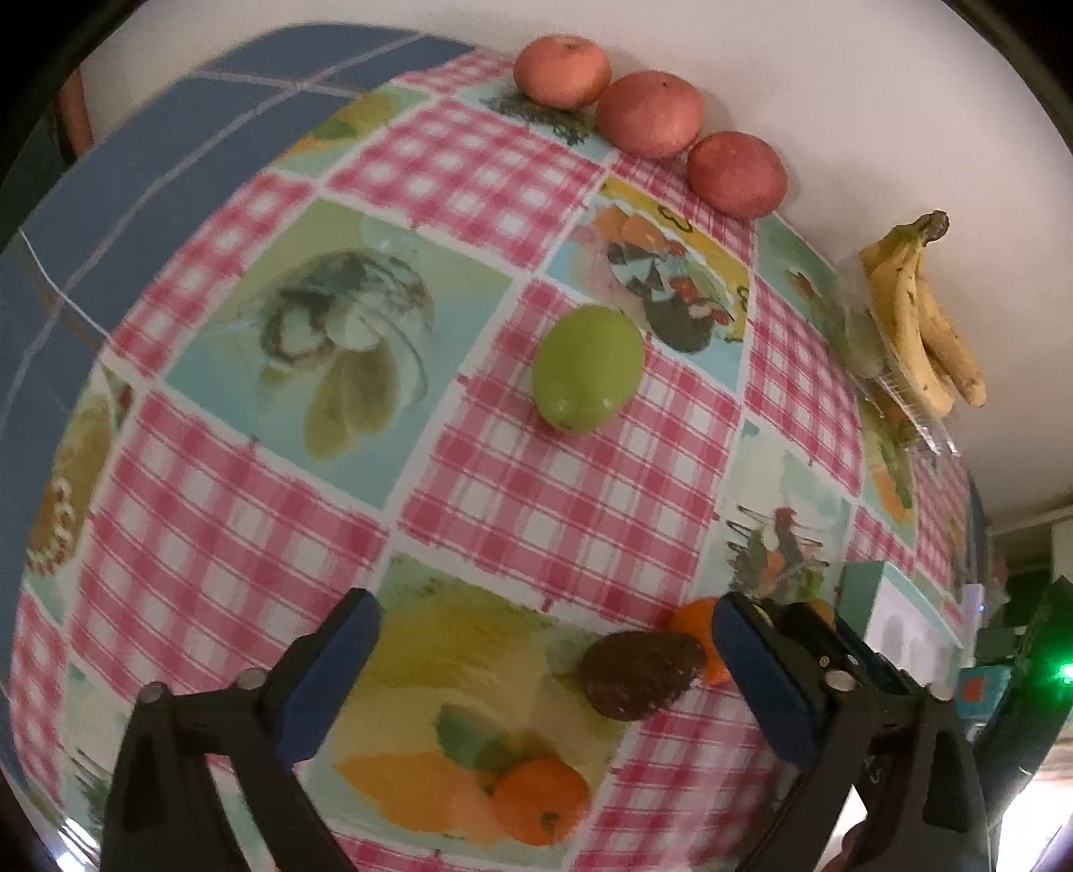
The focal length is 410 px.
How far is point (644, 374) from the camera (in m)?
0.178
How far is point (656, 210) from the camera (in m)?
0.210
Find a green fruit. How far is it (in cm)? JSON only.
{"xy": [590, 358], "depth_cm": 13.3}
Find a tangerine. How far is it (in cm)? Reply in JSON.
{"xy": [542, 797], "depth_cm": 10.4}
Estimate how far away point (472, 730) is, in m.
0.125
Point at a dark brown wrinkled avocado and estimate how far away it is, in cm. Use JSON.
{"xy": [631, 673], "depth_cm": 11.9}
